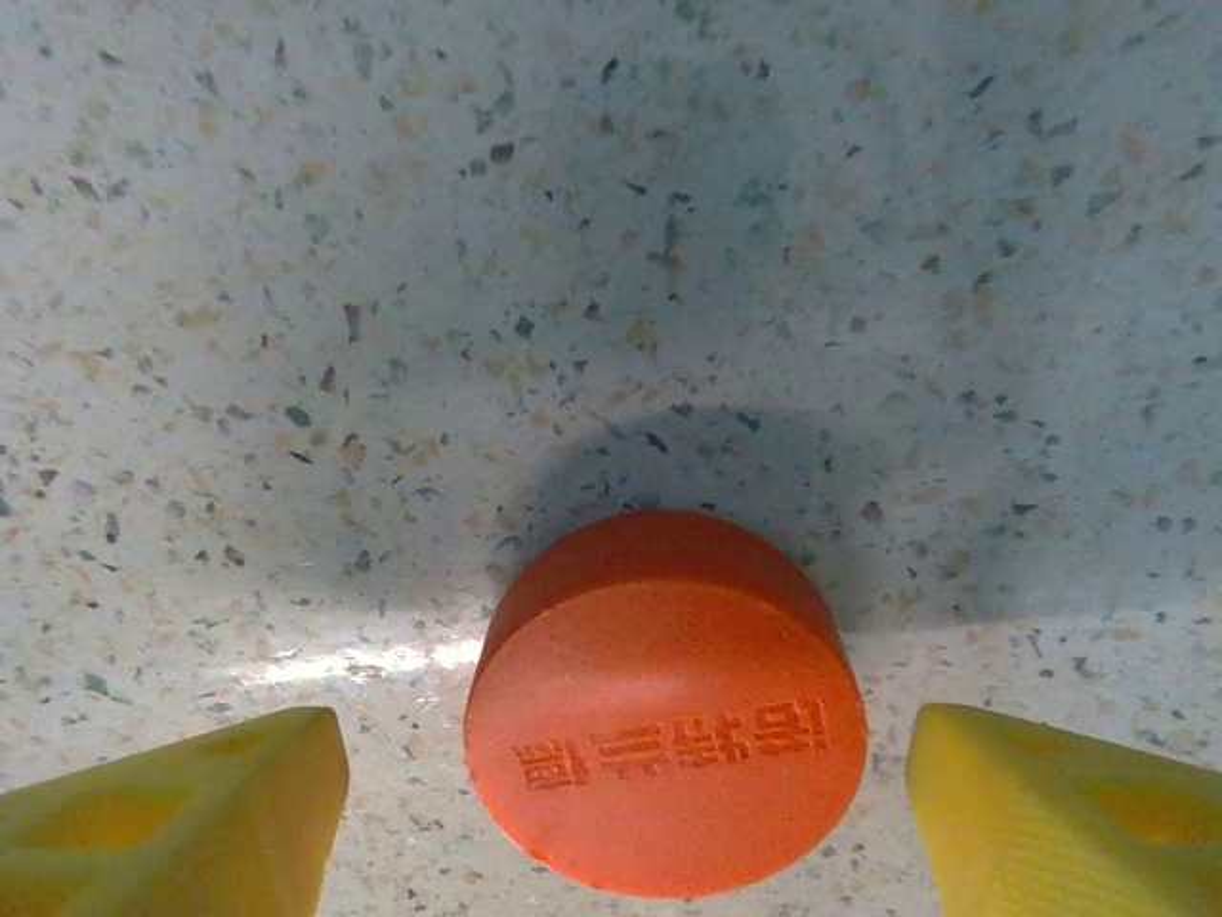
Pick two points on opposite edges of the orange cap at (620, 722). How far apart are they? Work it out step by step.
Real span ≈ 4.9 cm
Edges: (472, 775), (838, 644)
Span in the image = √((838 - 472)² + (775 - 644)²) = 389 px
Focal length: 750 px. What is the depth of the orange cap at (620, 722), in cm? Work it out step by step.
Depth = focal length × real span / span in the image = 750 × 4.9 / 389 = 9.4 cm
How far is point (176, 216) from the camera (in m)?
0.091
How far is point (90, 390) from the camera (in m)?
0.099
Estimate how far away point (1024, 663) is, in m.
0.106
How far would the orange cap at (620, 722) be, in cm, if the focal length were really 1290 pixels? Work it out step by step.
Depth = focal length × real span / span in the image = 1290 × 4.9 / 389 = 16.2 cm
